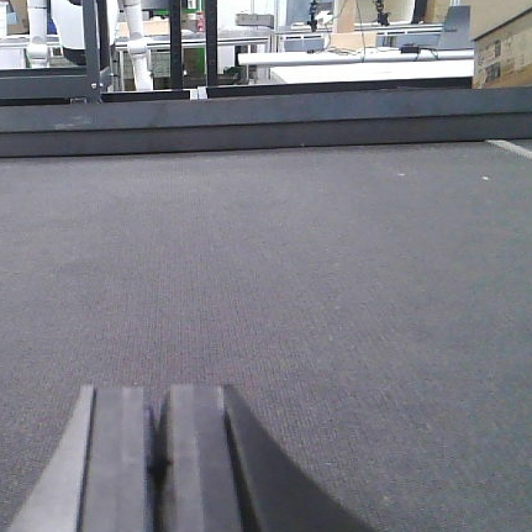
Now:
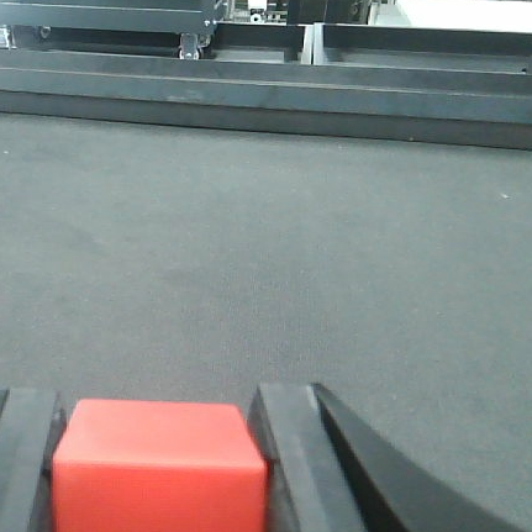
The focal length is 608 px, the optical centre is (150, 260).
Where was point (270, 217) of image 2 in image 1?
[173, 212]
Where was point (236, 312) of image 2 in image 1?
[143, 289]
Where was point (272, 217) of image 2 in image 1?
[174, 211]
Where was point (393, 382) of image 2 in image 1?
[326, 326]
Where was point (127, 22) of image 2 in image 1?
[14, 90]
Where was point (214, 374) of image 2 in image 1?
[122, 346]
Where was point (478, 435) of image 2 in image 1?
[430, 359]
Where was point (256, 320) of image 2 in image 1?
[166, 293]
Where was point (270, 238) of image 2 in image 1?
[175, 227]
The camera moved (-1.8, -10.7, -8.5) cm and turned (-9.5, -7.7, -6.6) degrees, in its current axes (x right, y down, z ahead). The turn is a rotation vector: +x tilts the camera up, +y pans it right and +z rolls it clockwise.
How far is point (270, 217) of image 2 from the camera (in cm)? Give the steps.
In image 1: (173, 212)
Lens distortion: small
With the camera's turn undone = (173, 212) rotated by (9.5, 7.7, 6.6) degrees = (269, 115)
Parallax in y = 115 - 217 = -102 px
Pixels from centre = 115 - 260 = -145 px
Depth = (focal length * move down - pixels from centre * move ahead) / parallax = (608 * (-10.7) - (-145) * (-8.5)) / (-102) = (-6505.6 - 1232.5) / (-102) = -7738.1 / (-102) = 75.9 cm
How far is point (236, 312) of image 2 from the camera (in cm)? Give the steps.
In image 1: (143, 289)
Lens distortion: small
With the camera's turn undone = (143, 289) rotated by (9.5, 7.7, 6.6) degrees = (228, 192)
Parallax in y = 192 - 312 = -120 px
Pixels from centre = 192 - 260 = -68 px
Depth = (focal length * move down - pixels from centre * move ahead) / parallax = (608 * (-10.7) - (-68) * (-8.5)) / (-120) = (-6505.6 - 578) / (-120) = -7083.6 / (-120) = 59.0 cm
